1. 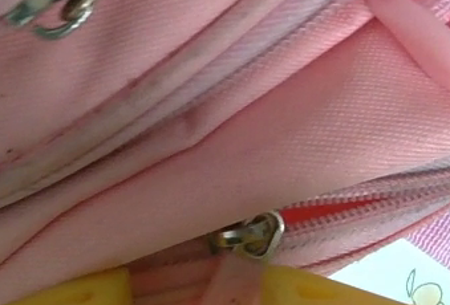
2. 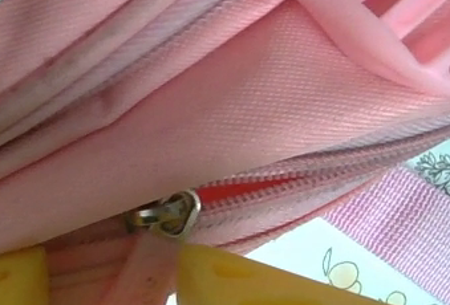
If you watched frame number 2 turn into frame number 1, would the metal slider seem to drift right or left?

right

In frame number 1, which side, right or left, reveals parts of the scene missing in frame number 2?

left

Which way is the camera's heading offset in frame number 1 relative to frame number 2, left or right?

left

